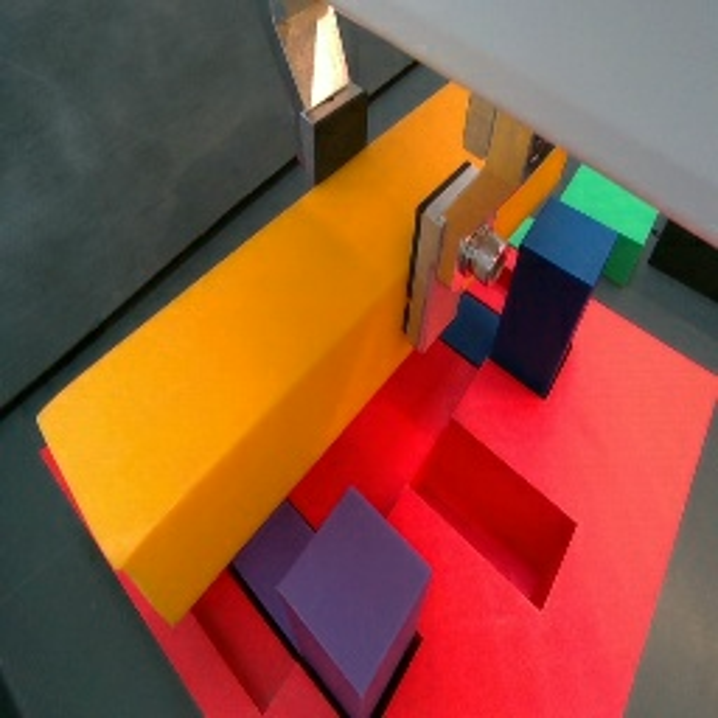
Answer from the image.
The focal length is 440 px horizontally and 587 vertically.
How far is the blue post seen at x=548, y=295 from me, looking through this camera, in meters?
roughly 0.179 meters
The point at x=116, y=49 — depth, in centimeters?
roughly 30.7 centimeters
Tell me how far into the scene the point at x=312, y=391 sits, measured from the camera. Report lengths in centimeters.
roughly 10.9 centimeters
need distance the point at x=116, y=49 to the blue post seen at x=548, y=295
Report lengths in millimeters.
roughly 313 millimeters
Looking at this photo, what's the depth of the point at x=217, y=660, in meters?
roughly 0.157 meters
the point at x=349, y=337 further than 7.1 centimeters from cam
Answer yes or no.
yes
